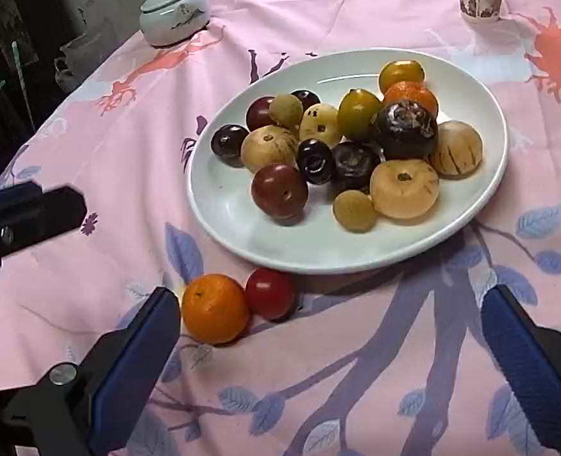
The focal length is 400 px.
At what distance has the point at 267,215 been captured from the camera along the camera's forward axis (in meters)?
0.299

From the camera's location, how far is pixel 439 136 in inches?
10.00

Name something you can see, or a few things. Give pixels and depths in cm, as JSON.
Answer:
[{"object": "lidded white jar", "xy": [173, 14], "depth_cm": 59.0}, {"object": "dark mangosteen", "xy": [404, 129], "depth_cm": 24.2}, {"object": "white plate", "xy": [224, 205], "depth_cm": 31.3}, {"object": "small red fruit", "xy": [270, 292], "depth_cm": 23.7}]

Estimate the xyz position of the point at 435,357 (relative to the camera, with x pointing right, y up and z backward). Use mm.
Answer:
(85, -75, -202)

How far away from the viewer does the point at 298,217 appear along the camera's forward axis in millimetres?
290

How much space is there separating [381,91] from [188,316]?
0.807 feet

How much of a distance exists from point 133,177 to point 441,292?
322mm

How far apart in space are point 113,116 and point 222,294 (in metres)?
0.387

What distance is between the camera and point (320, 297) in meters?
0.252

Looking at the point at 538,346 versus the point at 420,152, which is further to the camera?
the point at 420,152

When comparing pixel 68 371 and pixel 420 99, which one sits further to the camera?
pixel 420 99

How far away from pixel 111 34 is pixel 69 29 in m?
0.602

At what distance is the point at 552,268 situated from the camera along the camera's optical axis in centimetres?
20.3

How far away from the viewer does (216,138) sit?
0.330 m

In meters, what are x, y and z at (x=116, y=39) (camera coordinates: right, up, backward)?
(-0.579, 0.613, -1.148)

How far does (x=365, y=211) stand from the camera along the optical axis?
9.98 inches

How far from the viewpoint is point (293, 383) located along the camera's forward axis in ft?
0.723

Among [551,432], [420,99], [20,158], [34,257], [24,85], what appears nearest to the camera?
[551,432]
